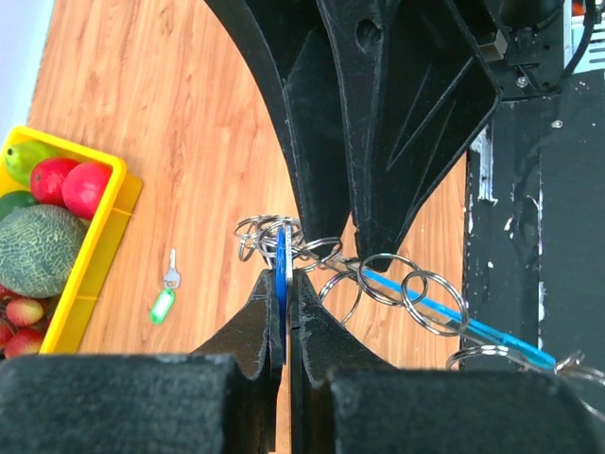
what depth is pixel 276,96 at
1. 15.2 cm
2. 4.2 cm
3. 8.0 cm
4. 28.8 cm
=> 1
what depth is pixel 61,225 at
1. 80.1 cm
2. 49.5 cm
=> 2
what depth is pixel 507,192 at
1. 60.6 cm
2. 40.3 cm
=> 2
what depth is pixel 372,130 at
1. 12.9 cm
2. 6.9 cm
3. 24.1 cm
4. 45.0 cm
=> 1
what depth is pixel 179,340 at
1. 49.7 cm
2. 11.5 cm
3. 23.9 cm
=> 1
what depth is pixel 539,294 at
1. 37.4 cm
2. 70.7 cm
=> 1
